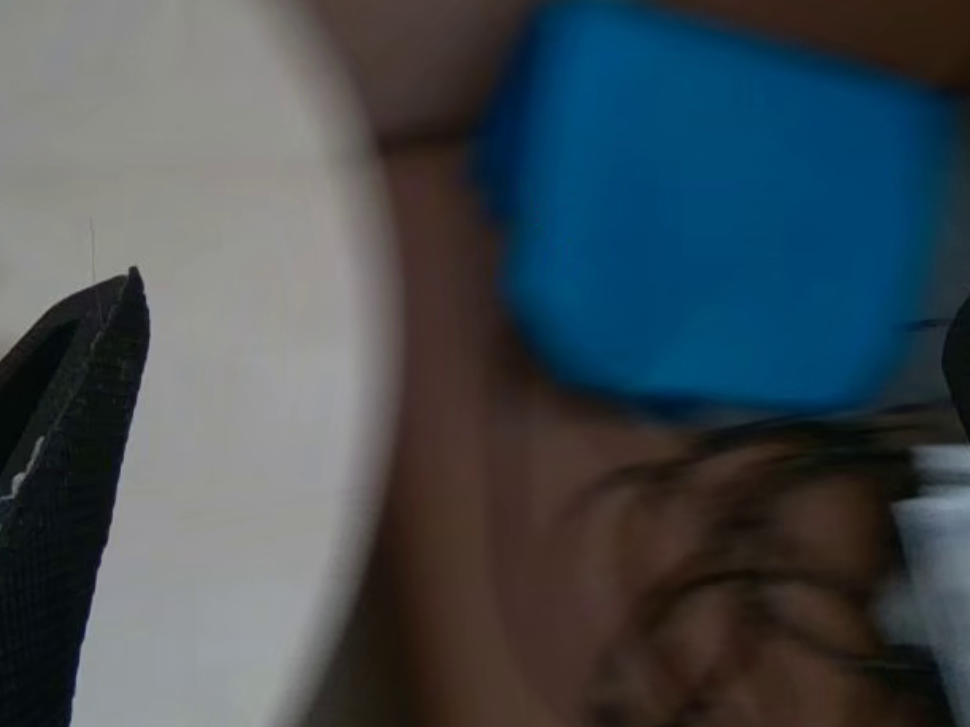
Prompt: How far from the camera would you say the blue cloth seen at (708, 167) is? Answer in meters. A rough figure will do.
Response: 0.66 m

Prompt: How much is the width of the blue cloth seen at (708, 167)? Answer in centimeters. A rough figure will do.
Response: 32 cm

